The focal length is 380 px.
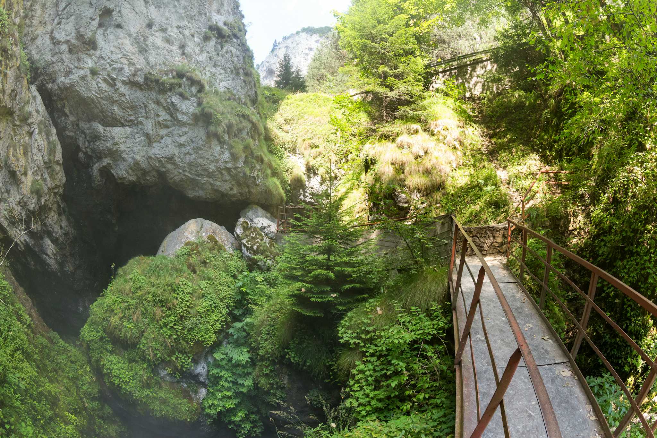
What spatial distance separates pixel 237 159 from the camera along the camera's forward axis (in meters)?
11.1

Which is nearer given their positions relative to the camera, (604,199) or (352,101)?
(604,199)

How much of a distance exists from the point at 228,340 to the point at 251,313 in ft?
2.62

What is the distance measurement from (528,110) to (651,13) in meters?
5.49

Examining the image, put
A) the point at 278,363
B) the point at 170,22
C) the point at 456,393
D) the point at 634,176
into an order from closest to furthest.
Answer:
the point at 456,393 → the point at 634,176 → the point at 278,363 → the point at 170,22

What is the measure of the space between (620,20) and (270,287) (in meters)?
8.19

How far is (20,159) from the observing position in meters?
8.80

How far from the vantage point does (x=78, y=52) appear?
33.5 feet

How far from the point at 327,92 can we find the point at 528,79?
921 centimetres

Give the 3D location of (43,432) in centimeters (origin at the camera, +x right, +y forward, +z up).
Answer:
(-545, 720, -408)

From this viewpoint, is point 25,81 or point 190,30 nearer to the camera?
point 25,81

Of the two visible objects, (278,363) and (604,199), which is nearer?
(604,199)

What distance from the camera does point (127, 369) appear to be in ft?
27.2

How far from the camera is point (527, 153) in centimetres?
945

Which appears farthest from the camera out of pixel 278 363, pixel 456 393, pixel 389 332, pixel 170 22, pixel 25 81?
pixel 170 22

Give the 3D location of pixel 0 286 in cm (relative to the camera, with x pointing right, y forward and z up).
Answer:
(-710, 814, -145)

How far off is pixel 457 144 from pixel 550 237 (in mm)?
3877

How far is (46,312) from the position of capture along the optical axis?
1015 centimetres

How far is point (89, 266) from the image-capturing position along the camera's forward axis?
11.3 meters

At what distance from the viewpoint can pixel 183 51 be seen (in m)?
11.8

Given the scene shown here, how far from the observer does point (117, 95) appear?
10391mm

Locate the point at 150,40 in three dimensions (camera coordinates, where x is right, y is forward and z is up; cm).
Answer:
(-527, 1117, 528)

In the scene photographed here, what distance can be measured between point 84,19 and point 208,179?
5.56 metres
